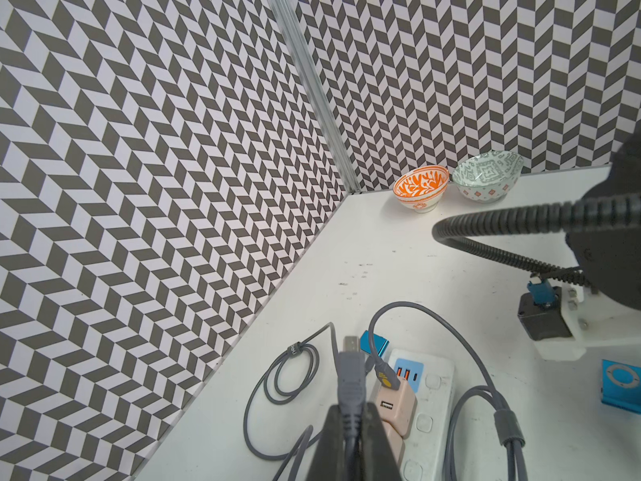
The surface at (581,378) sits 10 inches from the camera.
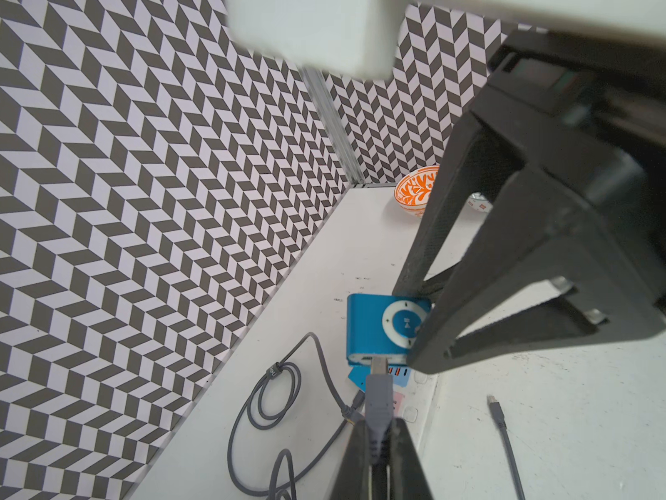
The surface at (189,366) sits 20 inches from the camera.
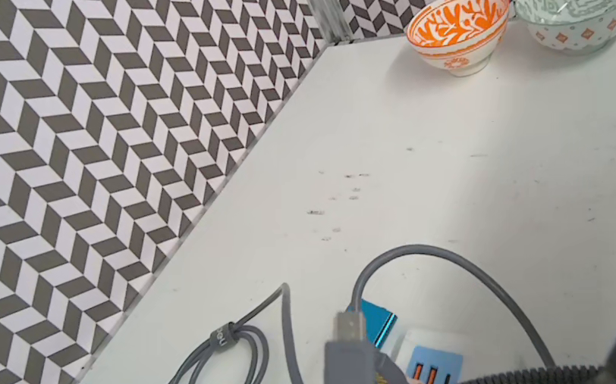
The surface at (490,163) sits 18 inches from the camera.
